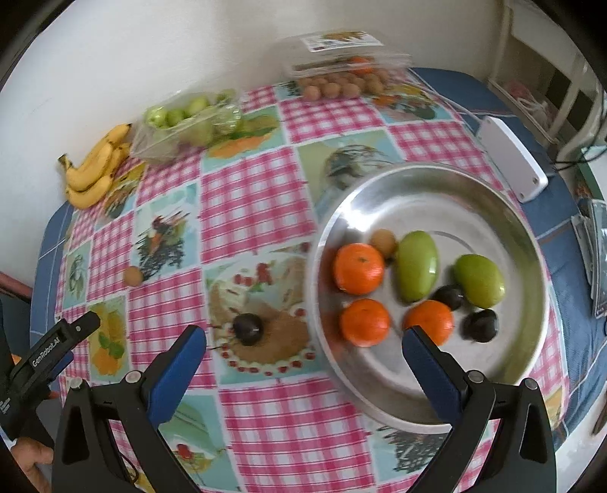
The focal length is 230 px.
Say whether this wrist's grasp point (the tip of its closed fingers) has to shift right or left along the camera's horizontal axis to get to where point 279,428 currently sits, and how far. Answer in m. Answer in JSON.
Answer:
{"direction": "left", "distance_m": 0.020}

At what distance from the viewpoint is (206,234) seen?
0.237 meters

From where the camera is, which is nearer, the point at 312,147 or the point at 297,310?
the point at 297,310

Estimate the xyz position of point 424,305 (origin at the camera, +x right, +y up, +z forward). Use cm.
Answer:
(9.1, -3.3, 15.3)

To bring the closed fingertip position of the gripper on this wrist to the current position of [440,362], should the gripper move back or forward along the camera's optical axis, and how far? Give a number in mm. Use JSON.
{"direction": "back", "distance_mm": 58}

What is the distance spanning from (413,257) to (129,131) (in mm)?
529

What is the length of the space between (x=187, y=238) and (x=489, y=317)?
307 millimetres

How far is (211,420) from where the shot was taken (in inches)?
6.70

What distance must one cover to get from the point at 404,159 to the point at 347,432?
0.909ft

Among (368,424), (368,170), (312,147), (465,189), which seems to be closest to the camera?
(368,424)

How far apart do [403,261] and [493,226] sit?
124 mm

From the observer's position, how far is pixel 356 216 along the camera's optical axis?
19.7 centimetres

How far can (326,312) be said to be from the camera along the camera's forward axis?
16.9 cm

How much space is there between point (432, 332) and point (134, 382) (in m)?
0.173

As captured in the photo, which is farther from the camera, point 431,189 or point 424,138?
point 424,138

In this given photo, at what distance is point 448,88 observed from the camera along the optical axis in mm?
270

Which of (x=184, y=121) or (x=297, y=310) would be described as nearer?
(x=297, y=310)

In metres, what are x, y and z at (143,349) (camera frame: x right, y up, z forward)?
(-0.181, -0.101, 0.206)

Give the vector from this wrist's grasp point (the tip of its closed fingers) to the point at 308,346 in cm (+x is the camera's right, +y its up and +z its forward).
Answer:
(0.4, -3.5, 5.4)

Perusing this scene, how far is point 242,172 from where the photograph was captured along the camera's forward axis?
25.5 cm

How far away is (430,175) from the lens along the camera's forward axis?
18.8cm

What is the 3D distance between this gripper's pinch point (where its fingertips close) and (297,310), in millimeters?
66

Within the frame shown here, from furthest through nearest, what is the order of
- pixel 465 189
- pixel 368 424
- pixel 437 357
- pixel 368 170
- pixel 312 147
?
1. pixel 312 147
2. pixel 368 170
3. pixel 465 189
4. pixel 368 424
5. pixel 437 357

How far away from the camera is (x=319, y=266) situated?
0.571ft

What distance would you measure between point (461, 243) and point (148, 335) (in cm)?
34.2

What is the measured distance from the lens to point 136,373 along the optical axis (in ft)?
0.207

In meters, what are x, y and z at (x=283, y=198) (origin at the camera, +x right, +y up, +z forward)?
(-0.019, 0.064, 0.234)
